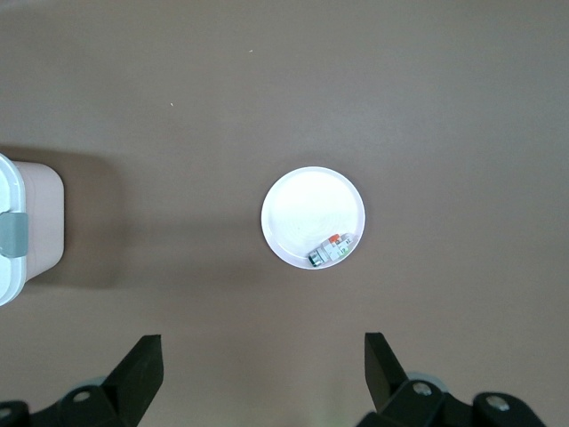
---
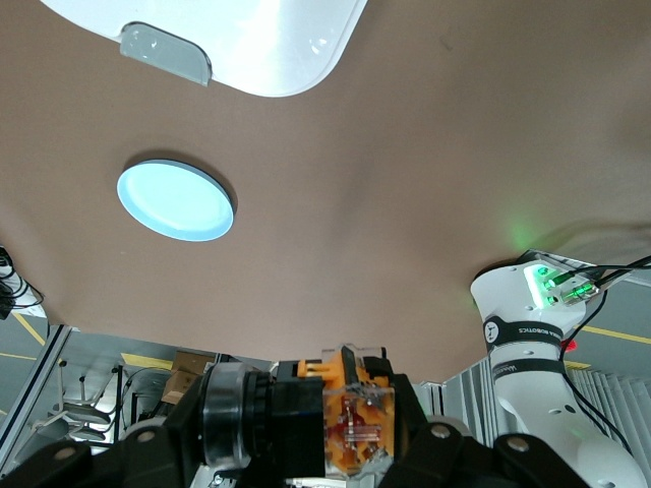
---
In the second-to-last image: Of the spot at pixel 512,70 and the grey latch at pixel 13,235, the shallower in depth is the grey latch at pixel 13,235.
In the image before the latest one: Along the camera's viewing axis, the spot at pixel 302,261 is 24.8in out.
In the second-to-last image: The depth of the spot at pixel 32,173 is 21.5in.
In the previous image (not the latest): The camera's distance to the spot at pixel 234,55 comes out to 23.5in.
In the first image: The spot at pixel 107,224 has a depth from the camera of 25.2in.
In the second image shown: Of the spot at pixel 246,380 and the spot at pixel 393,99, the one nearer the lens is the spot at pixel 246,380.
